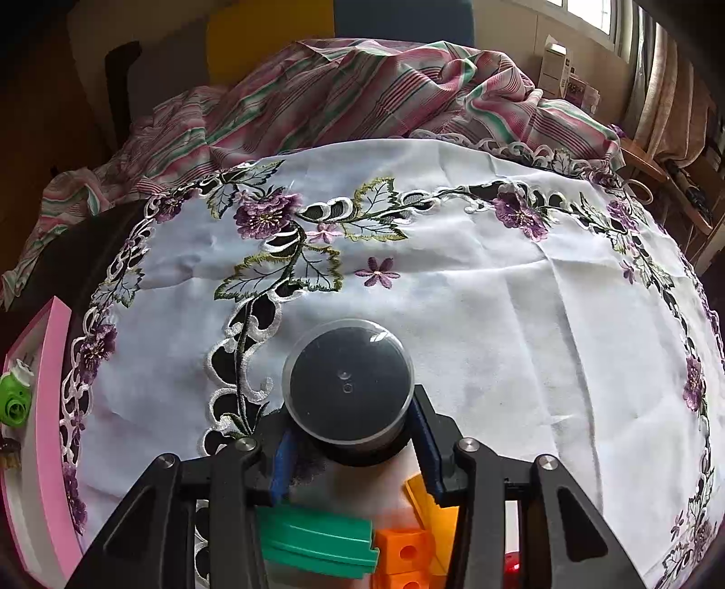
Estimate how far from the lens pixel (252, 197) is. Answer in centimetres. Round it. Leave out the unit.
25
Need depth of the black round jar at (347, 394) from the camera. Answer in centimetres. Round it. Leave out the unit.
9
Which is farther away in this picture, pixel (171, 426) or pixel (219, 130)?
pixel (219, 130)
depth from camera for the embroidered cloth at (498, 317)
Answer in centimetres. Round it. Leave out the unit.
17
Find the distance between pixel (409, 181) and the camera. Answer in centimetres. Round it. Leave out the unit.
24
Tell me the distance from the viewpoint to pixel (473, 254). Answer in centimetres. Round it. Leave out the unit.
19
